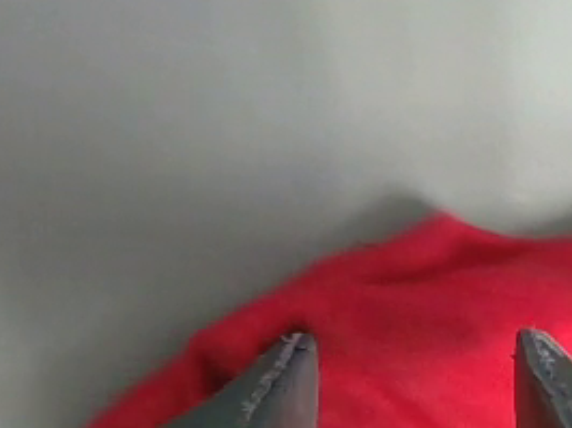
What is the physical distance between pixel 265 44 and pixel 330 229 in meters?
0.037

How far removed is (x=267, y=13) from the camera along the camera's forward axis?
14.6 cm

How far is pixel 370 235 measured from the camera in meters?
0.168

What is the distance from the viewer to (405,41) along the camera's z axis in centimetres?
16.1

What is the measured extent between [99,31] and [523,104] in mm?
93

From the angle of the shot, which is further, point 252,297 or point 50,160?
point 252,297

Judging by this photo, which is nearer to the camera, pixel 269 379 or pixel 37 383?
pixel 269 379

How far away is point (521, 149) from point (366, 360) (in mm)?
61

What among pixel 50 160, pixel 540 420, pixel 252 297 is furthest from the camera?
pixel 252 297

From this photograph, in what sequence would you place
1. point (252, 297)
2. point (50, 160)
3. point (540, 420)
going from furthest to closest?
1. point (252, 297)
2. point (50, 160)
3. point (540, 420)

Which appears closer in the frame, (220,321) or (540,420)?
(540,420)

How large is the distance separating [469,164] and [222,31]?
0.063 m

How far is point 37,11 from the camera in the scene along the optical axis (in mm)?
128

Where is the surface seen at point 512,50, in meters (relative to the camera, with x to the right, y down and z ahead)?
(0.048, -0.035, 0.175)

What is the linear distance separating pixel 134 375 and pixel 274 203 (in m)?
0.039

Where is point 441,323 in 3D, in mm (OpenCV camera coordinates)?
(32, 22, 167)

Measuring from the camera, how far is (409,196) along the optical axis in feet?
0.559

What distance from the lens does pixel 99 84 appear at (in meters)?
0.135

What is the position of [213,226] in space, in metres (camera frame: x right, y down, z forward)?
(-0.012, 0.002, 0.150)

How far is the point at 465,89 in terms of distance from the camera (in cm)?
17.1

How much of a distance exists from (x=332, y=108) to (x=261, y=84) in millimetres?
15

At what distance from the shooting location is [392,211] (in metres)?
0.169

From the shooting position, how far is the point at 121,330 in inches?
5.76
